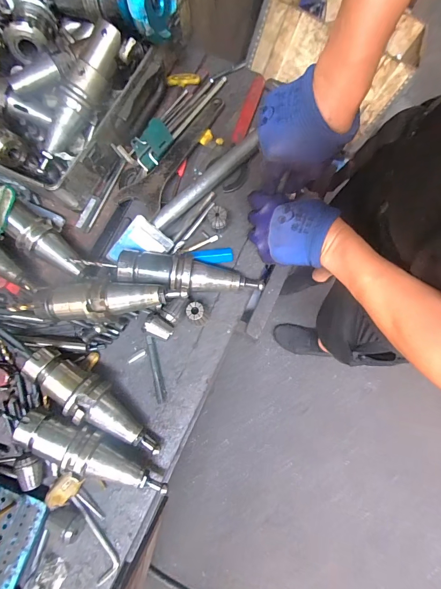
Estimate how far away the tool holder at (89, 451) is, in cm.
41.3
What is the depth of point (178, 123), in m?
0.51
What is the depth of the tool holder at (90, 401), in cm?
42.5
